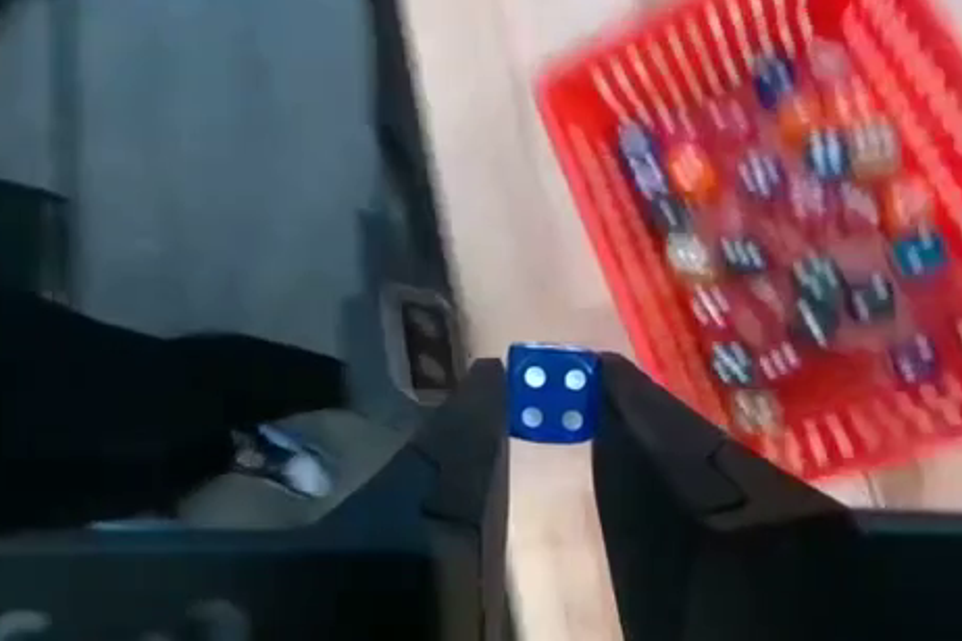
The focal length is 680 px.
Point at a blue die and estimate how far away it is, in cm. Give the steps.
Pixel: (554, 369)
Endpoints: (554, 346), (554, 442)
Apparent size = 442 - 346 = 96 px
Actual size ≈ 1.4 cm
Distance from the camera = focal length · actual size / apparent size = 680 · 1.4 / 96 = 9.9 cm
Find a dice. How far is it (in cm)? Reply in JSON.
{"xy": [915, 361], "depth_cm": 21.6}
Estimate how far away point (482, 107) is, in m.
0.322
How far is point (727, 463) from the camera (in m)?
0.070
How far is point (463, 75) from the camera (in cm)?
33.0
